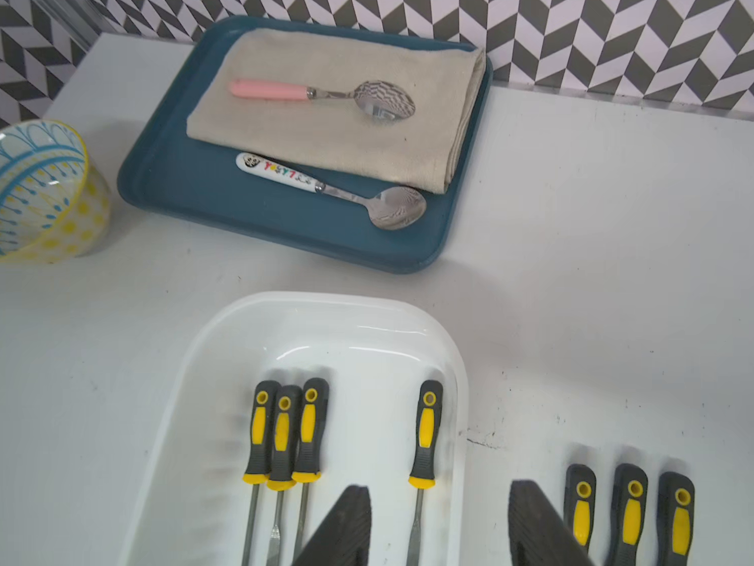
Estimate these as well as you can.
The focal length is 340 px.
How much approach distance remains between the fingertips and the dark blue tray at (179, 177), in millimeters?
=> Looks like 275 mm.
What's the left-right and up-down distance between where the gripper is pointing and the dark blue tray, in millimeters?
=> Roughly 231 mm left and 41 mm up.
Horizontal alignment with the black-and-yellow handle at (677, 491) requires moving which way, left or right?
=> Right, that's it.
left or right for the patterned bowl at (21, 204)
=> Left for the patterned bowl.
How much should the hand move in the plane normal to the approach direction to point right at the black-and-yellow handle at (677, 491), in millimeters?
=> Move the gripper 156 mm right and 102 mm down.
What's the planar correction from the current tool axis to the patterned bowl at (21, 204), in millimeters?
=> Aligning the claw with the patterned bowl at (21, 204) in gripper coordinates takes 365 mm left and 22 mm up.
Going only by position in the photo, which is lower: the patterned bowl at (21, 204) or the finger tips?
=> The finger tips are lower in the photo.
